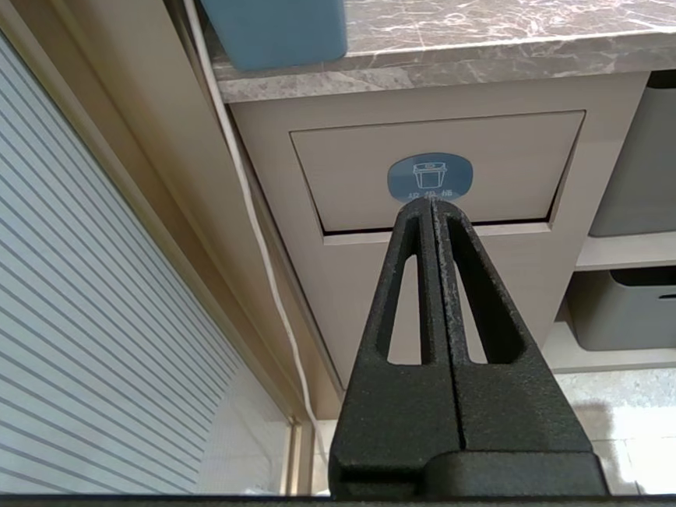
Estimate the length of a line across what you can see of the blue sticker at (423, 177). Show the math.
True span: about 10.0 cm
Edges: (387, 179), (472, 175)
Apparent span = sqrt((472 - 387)^2 + (179 - 175)^2) = 85 px
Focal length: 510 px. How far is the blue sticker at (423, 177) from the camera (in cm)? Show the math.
Distance = focal length * true span / apparent span = 510 * 10.0 / 85 = 60.0 cm
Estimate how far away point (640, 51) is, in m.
0.417
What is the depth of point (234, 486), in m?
0.690
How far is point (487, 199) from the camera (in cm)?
64.2
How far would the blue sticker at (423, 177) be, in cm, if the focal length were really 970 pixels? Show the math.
Distance = focal length * true span / apparent span = 970 * 10.0 / 85 = 114.1 cm
